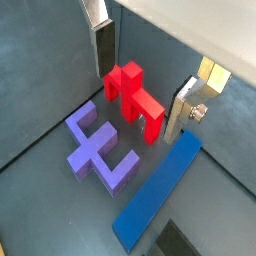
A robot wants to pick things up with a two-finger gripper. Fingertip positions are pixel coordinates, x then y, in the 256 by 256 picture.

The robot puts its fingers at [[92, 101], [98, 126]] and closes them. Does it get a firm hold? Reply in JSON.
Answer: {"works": true}

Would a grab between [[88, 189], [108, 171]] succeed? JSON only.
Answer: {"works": false, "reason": "off_balance"}

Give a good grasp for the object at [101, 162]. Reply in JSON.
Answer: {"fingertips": [[95, 182], [123, 139]]}

